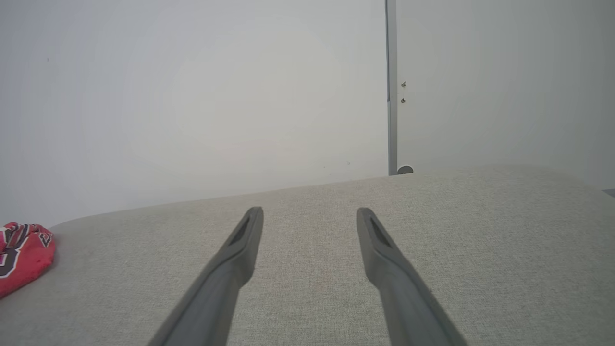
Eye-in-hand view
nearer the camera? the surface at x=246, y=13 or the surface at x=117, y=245 the surface at x=117, y=245
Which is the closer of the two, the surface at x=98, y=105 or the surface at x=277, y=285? the surface at x=277, y=285
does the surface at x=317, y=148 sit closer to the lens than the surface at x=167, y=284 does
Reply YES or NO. NO
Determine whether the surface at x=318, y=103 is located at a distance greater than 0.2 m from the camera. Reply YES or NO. YES
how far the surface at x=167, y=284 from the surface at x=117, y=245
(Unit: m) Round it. 0.17 m
